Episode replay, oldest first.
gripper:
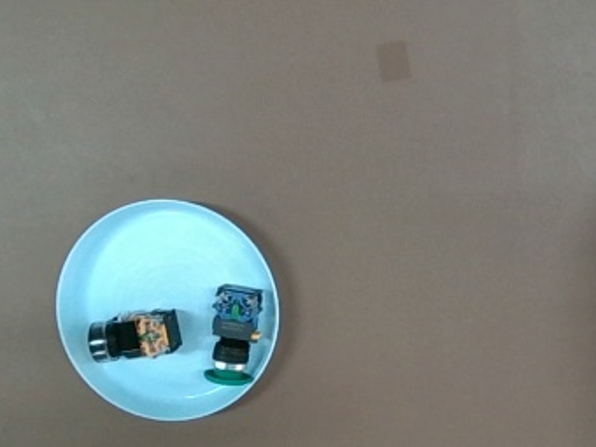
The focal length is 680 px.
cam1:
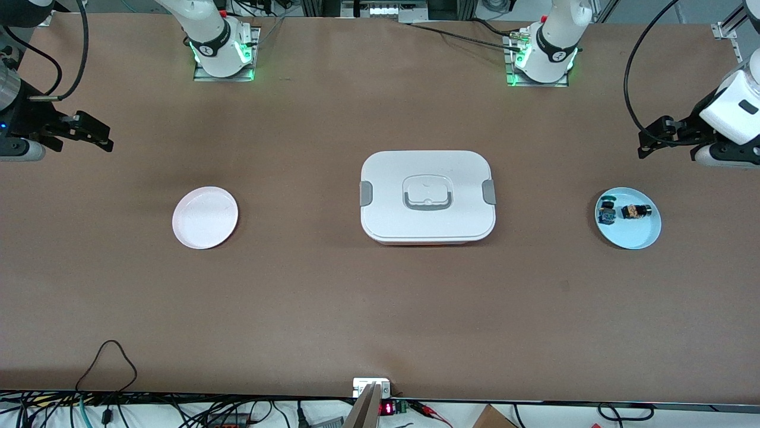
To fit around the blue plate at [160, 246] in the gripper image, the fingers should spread 185 millimeters.
